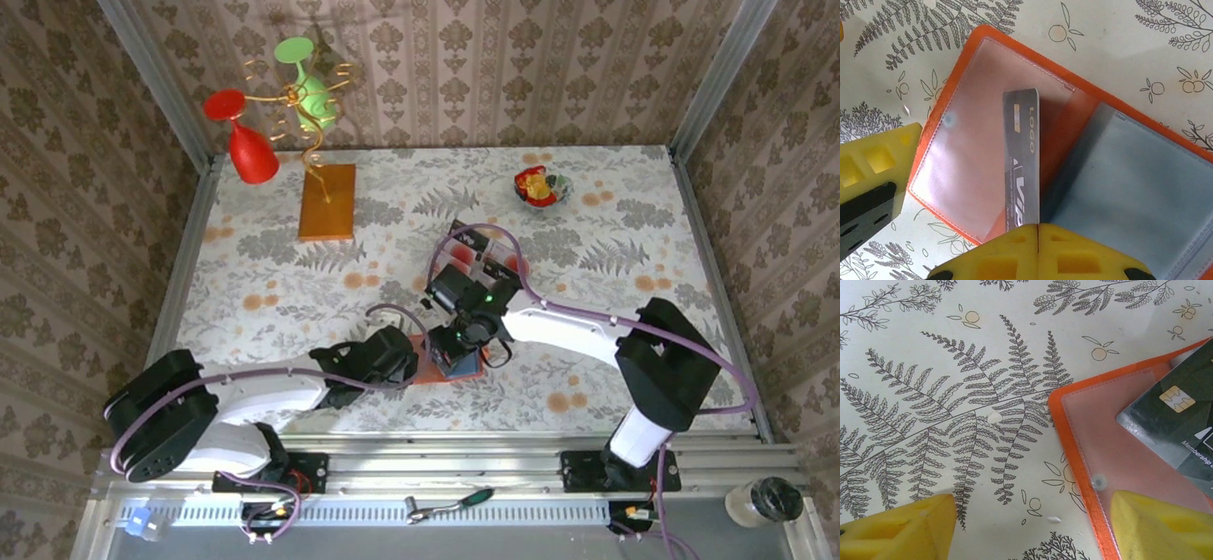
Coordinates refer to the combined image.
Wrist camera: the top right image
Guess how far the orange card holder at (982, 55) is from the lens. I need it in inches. 5.4in
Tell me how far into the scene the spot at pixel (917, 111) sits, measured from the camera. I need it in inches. 6.0in
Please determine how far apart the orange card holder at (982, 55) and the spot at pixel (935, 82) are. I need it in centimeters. 3.0cm
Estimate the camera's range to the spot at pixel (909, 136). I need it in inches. 4.5in
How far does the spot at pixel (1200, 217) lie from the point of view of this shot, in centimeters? 10.8cm
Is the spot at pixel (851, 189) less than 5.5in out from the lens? yep
